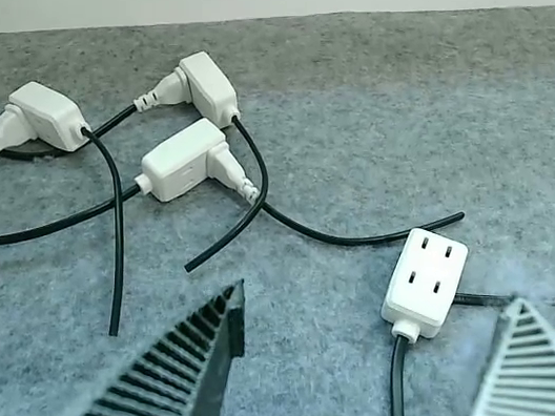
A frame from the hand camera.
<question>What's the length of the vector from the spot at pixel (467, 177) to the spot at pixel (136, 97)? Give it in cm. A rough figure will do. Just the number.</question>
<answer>23</answer>
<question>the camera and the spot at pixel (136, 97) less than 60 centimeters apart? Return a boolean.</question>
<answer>true</answer>
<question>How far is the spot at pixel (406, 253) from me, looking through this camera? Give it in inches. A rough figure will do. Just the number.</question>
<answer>9</answer>
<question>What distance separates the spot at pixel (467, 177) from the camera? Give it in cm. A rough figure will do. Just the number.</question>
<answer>30</answer>
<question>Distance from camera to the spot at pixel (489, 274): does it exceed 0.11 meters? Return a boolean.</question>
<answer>true</answer>
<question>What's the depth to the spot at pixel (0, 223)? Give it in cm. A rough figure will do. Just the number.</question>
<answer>26</answer>
